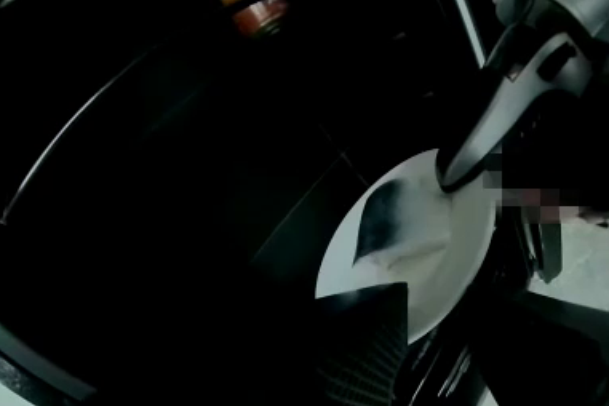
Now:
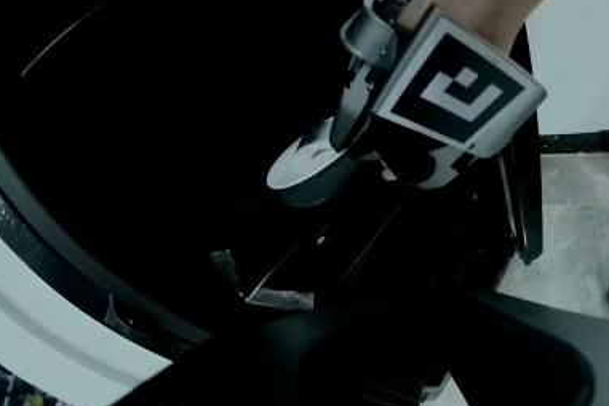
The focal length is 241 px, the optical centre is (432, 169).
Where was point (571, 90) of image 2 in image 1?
hidden
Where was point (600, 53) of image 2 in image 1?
hidden
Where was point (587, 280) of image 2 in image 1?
[607, 293]
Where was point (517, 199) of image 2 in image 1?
[536, 227]
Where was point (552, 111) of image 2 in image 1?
hidden
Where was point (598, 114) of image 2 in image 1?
hidden
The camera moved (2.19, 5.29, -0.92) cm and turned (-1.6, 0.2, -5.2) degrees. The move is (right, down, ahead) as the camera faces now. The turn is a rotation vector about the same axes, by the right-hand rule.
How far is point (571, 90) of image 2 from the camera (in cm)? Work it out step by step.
Match in image 1: hidden, so can't triangulate
Depth by eye ≈ 60.8 cm
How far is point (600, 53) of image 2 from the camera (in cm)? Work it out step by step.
Match in image 1: hidden, so can't triangulate
Depth by eye ≈ 51.3 cm
